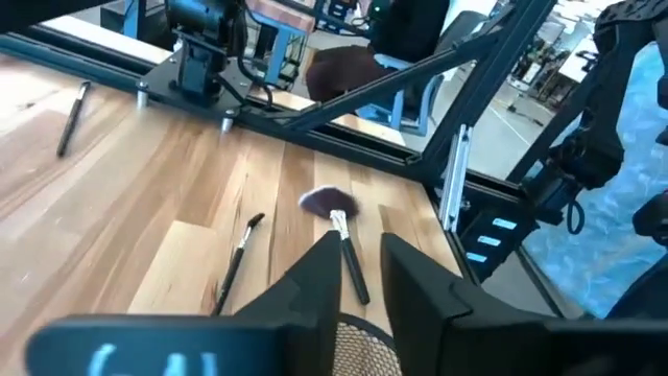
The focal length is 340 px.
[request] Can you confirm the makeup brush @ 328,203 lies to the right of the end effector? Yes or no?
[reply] no
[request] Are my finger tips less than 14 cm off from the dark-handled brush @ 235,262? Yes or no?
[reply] no
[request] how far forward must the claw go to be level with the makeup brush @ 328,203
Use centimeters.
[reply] approximately 26.7 cm
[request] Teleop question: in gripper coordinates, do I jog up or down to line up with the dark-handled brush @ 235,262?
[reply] down
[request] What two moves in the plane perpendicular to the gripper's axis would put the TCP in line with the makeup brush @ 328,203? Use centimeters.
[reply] 2.0 cm left and 9.0 cm down
